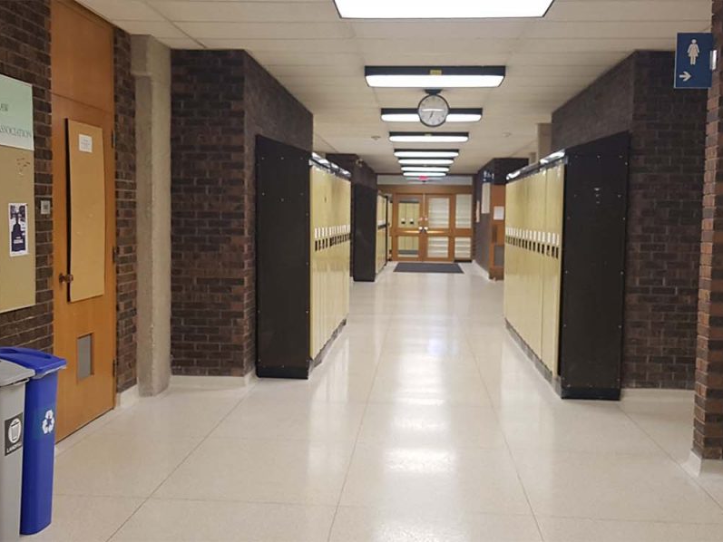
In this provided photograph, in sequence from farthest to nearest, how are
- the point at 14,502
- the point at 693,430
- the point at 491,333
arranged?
1. the point at 491,333
2. the point at 693,430
3. the point at 14,502

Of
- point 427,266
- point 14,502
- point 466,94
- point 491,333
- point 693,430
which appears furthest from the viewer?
point 427,266

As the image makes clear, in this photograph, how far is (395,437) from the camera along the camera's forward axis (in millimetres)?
4694

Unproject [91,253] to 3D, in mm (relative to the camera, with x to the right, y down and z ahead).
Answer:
(-1800, -118, 4872)

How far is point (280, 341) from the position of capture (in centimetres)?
636

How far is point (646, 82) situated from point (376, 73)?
7.48ft

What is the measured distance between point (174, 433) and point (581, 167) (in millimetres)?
3622

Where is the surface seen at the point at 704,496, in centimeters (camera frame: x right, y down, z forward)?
(180, 118, 373)

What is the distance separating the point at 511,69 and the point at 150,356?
3910 mm

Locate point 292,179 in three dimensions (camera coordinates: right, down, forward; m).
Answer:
(-0.60, -0.80, 6.29)

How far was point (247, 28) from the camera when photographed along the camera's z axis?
16.9 feet

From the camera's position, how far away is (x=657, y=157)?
5.55 m

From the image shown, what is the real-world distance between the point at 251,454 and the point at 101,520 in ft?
3.60

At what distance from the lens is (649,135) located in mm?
5549

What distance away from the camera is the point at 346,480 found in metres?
3.93

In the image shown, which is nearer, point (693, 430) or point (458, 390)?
point (693, 430)

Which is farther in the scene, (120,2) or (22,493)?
(120,2)

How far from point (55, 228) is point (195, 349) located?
1.93m

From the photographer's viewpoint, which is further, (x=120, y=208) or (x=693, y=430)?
(x=120, y=208)

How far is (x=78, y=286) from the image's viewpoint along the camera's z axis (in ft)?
15.5

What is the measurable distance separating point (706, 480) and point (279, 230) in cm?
384

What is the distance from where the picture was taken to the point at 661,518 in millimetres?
3443

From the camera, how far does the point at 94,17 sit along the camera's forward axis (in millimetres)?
4926
